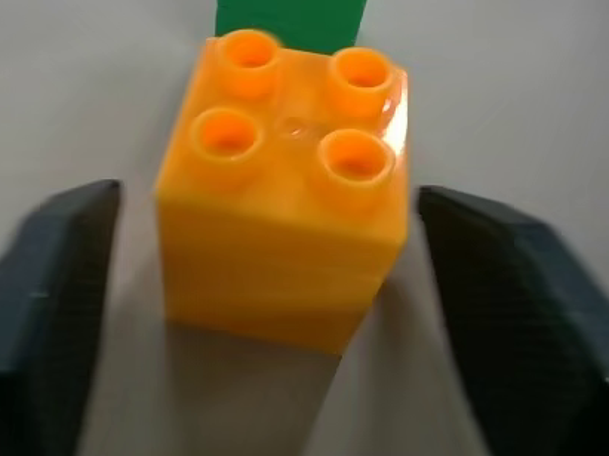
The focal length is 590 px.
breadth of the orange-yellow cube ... 0.03 meters
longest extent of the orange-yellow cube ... 0.05 meters
